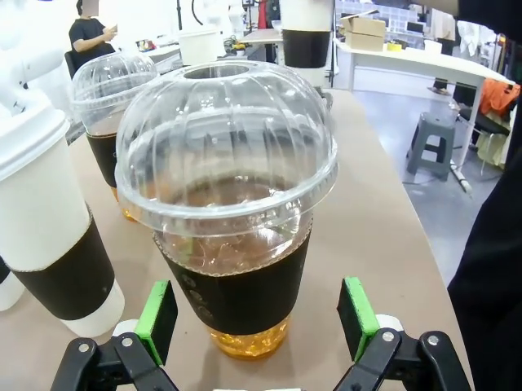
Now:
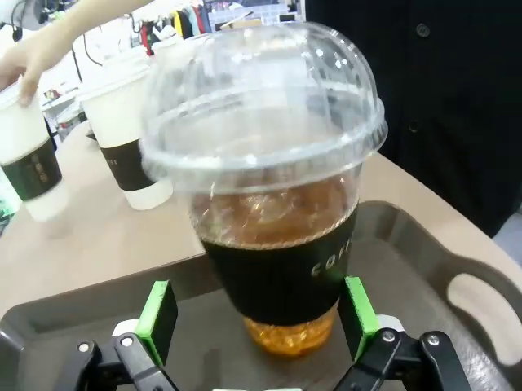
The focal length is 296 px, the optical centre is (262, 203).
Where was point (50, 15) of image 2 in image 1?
out of view
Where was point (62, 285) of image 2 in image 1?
out of view
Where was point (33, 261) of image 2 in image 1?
out of view
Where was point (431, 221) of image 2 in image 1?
out of view
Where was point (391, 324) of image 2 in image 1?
on the gripper
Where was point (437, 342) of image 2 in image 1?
on the gripper
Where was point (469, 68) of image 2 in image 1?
out of view
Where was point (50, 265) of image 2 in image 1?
out of view
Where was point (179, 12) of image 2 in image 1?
out of view
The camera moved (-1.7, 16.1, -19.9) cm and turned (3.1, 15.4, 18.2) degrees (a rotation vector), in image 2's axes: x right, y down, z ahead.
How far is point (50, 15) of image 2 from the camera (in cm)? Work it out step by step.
Same point in image 1: out of view, so can't triangulate
Estimated depth ≈ 35.9 cm
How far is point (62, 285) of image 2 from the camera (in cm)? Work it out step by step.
Same point in image 1: out of view, so can't triangulate
Estimated depth ≈ 25.2 cm
